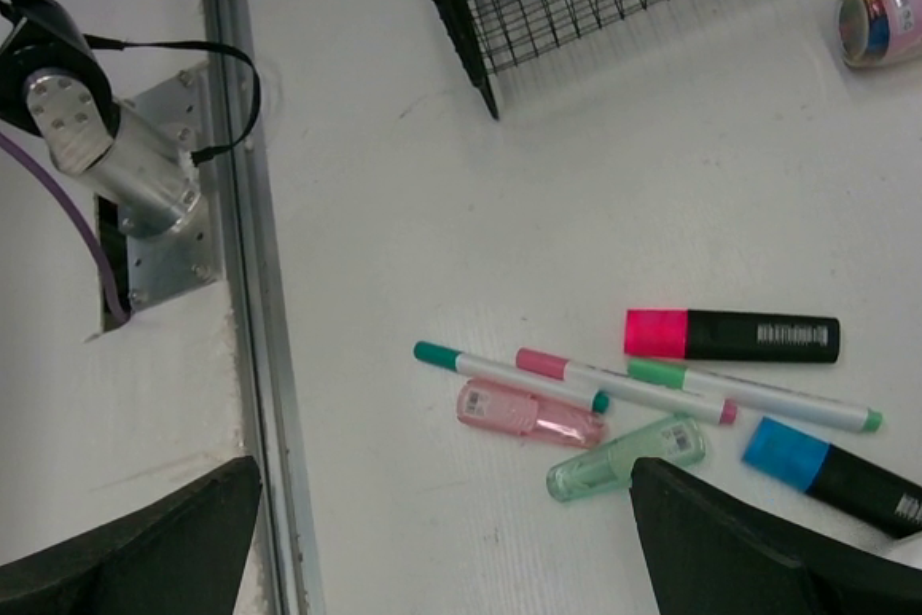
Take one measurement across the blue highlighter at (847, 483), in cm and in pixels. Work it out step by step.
Real span ≈ 2.5 cm
Endpoints: (837, 506), (860, 459)
Span in the image = √((860 − 837)² + (506 − 459)²) = 52 px
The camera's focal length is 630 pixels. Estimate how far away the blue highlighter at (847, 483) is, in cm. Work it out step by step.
Depth = focal length × real span ÷ span in the image = 630 × 2.5 ÷ 52 = 30.3 cm
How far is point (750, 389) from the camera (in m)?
0.320
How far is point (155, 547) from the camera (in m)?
0.098
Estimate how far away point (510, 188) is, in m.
0.400
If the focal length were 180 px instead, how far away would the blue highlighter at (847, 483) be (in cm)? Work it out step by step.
Depth = focal length × real span ÷ span in the image = 180 × 2.5 ÷ 52 = 8.7 cm
